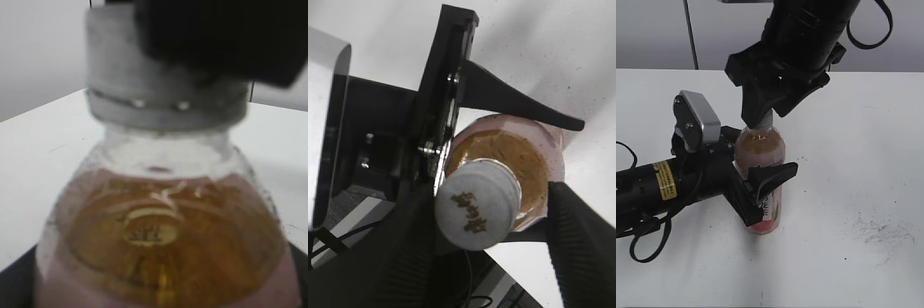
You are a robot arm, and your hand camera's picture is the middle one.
(1) With depth held fixed, what translation aligns the gripper with the cap near (477, 204), in inches? Digits only. Count right and down as positive.
Solution: [-0.2, -0.3]
